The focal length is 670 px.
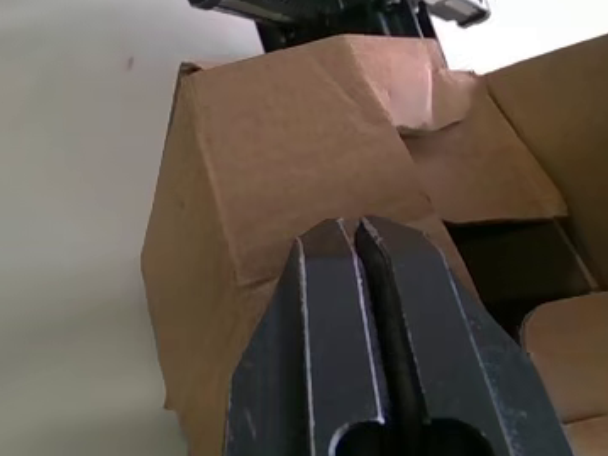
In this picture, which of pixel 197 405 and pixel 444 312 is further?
pixel 197 405

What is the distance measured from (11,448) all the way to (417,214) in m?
0.094

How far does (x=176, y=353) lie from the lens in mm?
133

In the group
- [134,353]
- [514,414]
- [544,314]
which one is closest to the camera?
[514,414]

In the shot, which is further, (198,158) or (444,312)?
(198,158)

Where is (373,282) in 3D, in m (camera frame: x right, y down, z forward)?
(0.009, 0.007, 0.084)

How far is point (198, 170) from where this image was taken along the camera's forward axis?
0.113m

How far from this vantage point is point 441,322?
70 millimetres

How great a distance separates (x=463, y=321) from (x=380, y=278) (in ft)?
0.044

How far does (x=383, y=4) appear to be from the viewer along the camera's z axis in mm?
175

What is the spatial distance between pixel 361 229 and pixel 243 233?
1.9 centimetres

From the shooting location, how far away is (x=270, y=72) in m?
0.122

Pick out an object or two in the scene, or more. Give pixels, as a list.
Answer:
- box [524, 265]

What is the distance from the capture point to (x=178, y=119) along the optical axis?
0.120 m

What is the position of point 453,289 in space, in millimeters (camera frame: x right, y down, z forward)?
(17, 7, 77)

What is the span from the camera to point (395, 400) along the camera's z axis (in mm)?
65

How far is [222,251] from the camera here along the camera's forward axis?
10.5 centimetres

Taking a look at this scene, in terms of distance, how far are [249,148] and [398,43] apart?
0.046 metres
